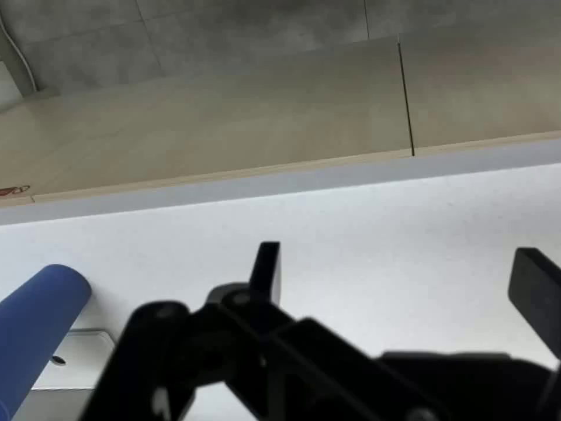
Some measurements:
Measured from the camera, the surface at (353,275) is 42.3 centimetres away.
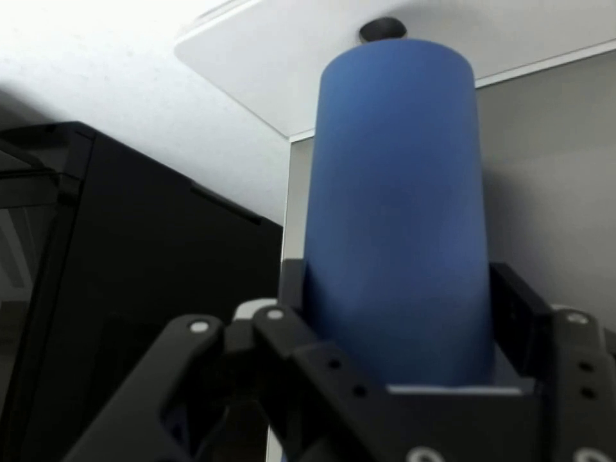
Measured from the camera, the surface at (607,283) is 17.7 centimetres away.
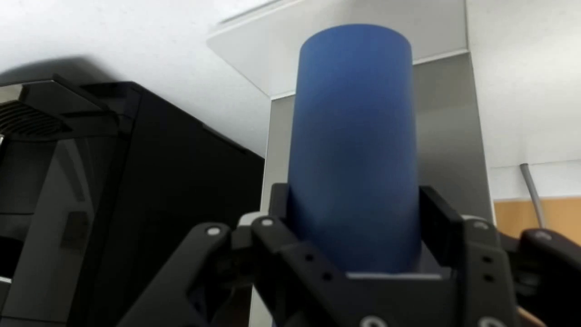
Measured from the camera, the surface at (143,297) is 8.5 centimetres away.
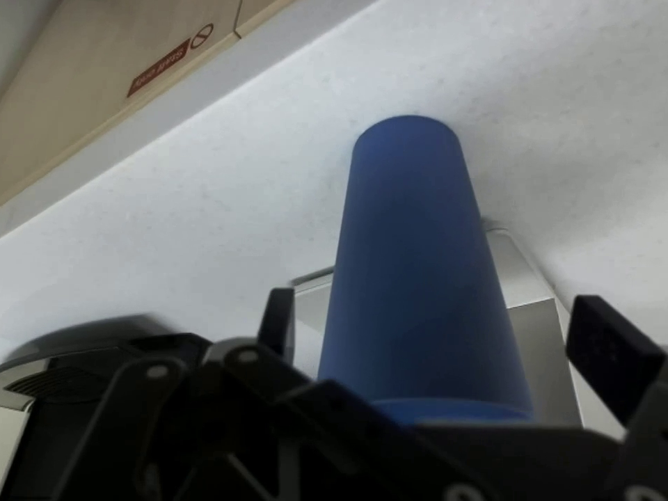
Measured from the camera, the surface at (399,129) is 25.0 centimetres away.
